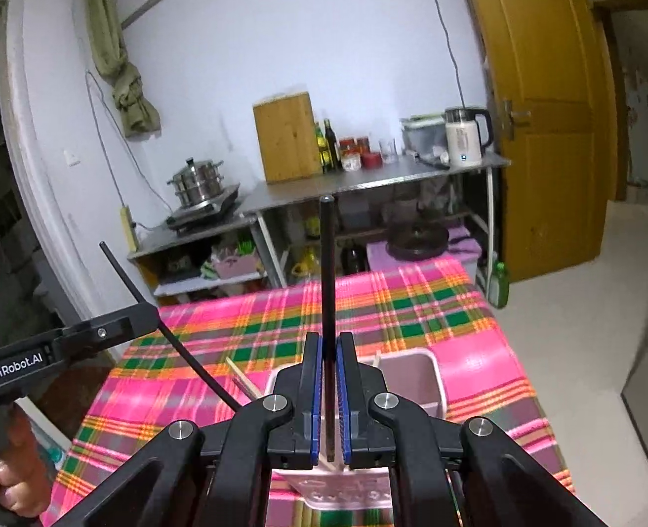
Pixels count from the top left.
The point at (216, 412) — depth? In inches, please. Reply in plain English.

15.7 inches from the camera.

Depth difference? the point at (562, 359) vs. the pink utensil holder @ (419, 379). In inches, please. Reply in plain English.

By about 28.1 inches.

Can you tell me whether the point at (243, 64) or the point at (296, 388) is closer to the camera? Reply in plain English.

Looks like the point at (296, 388).

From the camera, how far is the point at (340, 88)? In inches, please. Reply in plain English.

Looks like 54.8 inches.

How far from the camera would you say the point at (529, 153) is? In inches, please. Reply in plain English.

44.1 inches, roughly.

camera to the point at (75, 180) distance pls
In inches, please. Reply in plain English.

39.6 inches from the camera.

